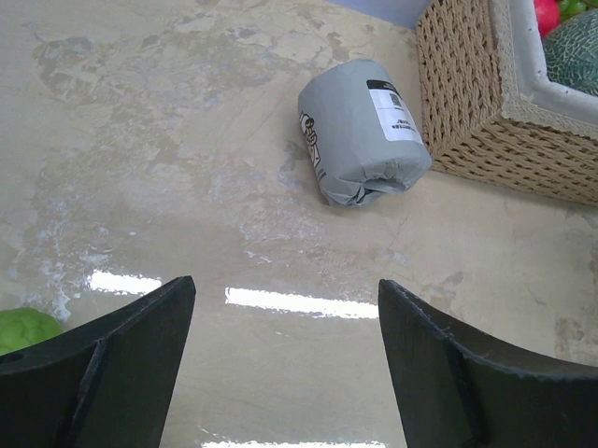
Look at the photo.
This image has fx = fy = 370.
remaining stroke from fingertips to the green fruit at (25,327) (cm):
3.7
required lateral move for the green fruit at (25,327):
left
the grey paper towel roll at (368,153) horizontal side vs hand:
right
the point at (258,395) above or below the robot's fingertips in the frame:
below
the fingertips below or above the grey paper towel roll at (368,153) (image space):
below
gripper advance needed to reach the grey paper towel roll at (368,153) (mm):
193
